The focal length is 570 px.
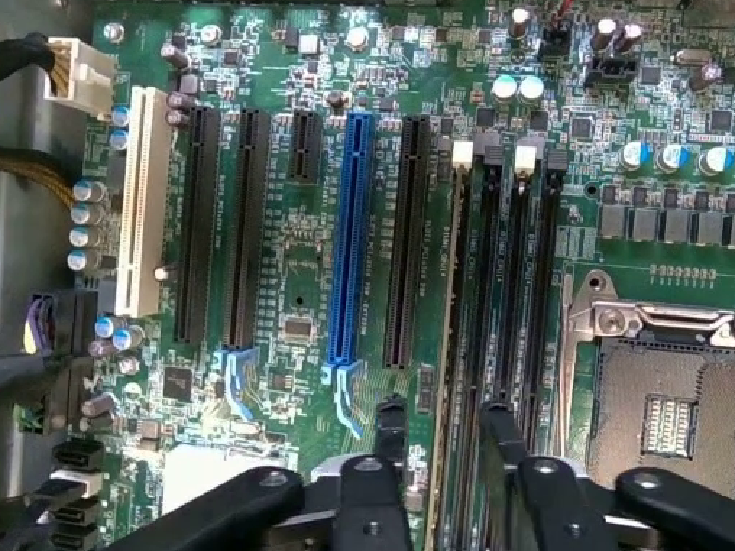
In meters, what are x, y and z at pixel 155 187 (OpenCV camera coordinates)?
(-0.080, -0.033, 0.218)

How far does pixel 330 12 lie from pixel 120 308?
0.443ft

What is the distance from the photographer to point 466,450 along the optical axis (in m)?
0.203

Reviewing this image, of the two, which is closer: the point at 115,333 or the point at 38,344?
the point at 38,344

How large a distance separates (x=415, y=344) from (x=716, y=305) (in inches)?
4.09

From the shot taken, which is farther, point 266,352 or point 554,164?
point 266,352

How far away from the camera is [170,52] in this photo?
0.694 ft

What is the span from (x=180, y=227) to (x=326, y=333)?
7.1 cm

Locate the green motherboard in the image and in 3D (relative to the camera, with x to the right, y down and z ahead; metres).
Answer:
[284, 268], at (-0.031, -0.003, 0.218)

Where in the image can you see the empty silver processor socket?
(667, 407)

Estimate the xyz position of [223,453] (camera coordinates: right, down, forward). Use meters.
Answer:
(-0.054, 0.067, 0.220)

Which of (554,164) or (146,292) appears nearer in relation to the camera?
(554,164)

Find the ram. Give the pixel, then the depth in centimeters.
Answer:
[443, 340], 20.2 centimeters

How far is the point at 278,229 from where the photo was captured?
21.8 cm

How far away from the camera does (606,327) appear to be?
190mm

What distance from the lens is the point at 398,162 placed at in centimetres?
20.1

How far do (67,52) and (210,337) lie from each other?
0.378 feet

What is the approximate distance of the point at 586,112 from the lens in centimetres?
19.3

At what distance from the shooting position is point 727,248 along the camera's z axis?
7.28 inches

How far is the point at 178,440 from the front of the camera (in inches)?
9.05
